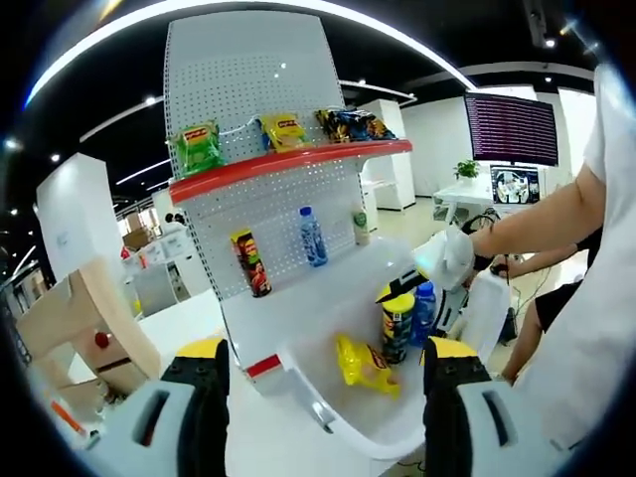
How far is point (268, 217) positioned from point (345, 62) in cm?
336.2

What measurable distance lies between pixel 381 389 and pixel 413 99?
5.52 m

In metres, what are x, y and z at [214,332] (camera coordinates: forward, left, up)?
(0.716, 0.456, -0.372)

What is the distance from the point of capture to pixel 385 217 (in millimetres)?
4252

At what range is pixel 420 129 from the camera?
13.677 feet

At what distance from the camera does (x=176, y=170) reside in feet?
1.60

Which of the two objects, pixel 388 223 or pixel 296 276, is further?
pixel 388 223

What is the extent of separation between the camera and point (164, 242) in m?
1.97

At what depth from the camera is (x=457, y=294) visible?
24.4 centimetres

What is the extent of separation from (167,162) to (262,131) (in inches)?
215.74

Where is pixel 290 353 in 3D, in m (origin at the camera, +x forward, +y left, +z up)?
(0.318, 0.059, -0.190)

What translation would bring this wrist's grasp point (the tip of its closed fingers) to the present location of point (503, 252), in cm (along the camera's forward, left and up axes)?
(11.0, -27.5, 3.3)

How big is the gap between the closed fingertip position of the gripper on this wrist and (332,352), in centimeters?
33.5

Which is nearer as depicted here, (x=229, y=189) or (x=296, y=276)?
(x=229, y=189)

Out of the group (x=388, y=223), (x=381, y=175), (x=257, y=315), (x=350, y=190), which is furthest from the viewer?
(x=381, y=175)

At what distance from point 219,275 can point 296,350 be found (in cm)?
43.0

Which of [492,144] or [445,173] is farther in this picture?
[445,173]

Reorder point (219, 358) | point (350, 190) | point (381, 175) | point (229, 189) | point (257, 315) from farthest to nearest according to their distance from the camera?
point (381, 175), point (350, 190), point (229, 189), point (257, 315), point (219, 358)

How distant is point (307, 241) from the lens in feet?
2.32

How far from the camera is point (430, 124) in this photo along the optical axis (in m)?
3.92

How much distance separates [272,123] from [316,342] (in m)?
0.59

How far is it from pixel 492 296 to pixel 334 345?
0.36m

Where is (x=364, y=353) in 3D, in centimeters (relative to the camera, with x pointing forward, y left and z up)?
(37.7, -7.9, -22.6)

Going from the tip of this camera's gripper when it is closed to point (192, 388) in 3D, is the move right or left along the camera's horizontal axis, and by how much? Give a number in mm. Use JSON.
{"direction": "left", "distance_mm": 48}

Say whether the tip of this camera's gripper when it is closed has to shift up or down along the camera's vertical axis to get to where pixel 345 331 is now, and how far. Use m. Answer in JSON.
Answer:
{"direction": "down", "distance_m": 0.144}

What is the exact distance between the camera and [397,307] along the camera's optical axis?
390 mm

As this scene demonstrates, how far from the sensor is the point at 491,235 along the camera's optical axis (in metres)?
0.24
